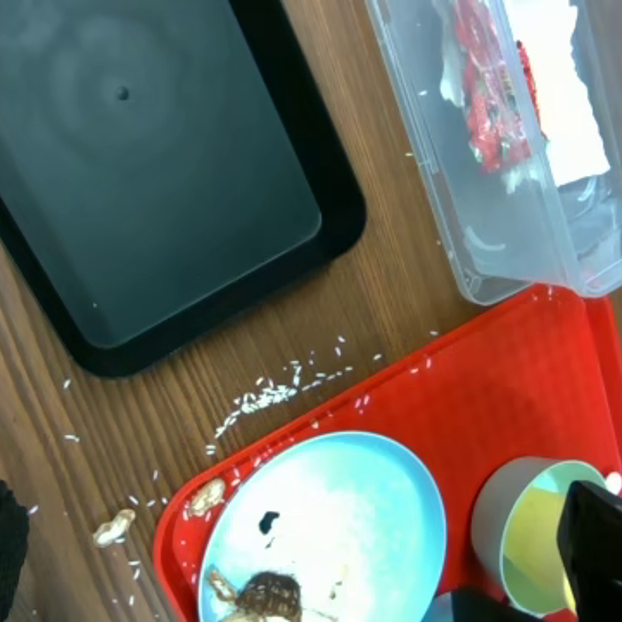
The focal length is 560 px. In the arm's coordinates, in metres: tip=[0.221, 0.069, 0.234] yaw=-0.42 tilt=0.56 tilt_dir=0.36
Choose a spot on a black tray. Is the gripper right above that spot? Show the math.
Black tray: at (175, 304)
Spot straight below the gripper: (112, 339)
Error right in the picture ≈ 0.037 m
Error up in the picture ≈ 0.019 m
Picture right, in the arm's axes = (cos(yaw), sin(yaw)) = (cos(-0.42), sin(-0.42)) = (0.913, -0.408)
Picture up, in the arm's axes = (-sin(yaw), cos(yaw)) = (0.408, 0.913)
Move = error right × picture right + error up × picture up = 0.037 × (0.913, -0.408) + 0.019 × (0.408, 0.913) = (0.042, 0.002) m
New position = tip + move = (0.221, 0.069) + (0.042, 0.002) = (0.263, 0.071) m
Distance to move = √(0.042² + 0.002²) = 0.042 m
Lined up (within 0.02 m)? 0.042 ≥ 0.02, so no
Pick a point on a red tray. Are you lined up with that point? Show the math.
Red tray: at (508, 391)
Spot straight below the gripper: (112, 339)
Error right in the picture ≈ 0.303 m
Error up in the picture ≈ -0.054 m
Picture right, in the arm's axes = (cos(yaw), sin(yaw)) = (cos(-0.42), sin(-0.42)) = (0.913, -0.408)
Picture up, in the arm's axes = (-sin(yaw), cos(yaw)) = (0.408, 0.913)
Move = error right × picture right + error up × picture up = 0.303 × (0.913, -0.408) + (-0.054) × (0.408, 0.913) = (0.255, -0.173) m
New position = tip + move = (0.221, 0.069) + (0.255, -0.173) = (0.476, -0.104) m
Distance to move = √(0.255² + (-0.173)²) = 0.308 m
Lined up (within 0.02 m)? 0.308 ≥ 0.02, so no
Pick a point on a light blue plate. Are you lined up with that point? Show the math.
Light blue plate: at (355, 538)
Spot straight below the gripper: (112, 339)
Error right in the picture ≈ 0.161 m
Error up in the picture ≈ -0.146 m
Picture right, in the arm's axes = (cos(yaw), sin(yaw)) = (cos(-0.42), sin(-0.42)) = (0.913, -0.408)
Picture up, in the arm's axes = (-sin(yaw), cos(yaw)) = (0.408, 0.913)
Move = error right × picture right + error up × picture up = 0.161 × (0.913, -0.408) + (-0.146) × (0.408, 0.913) = (0.087, -0.199) m
New position = tip + move = (0.221, 0.069) + (0.087, -0.199) = (0.308, -0.130) m
Distance to move = √(0.087² + (-0.199)²) = 0.217 m
Lined up (within 0.02 m)? 0.217 ≥ 0.02, so no
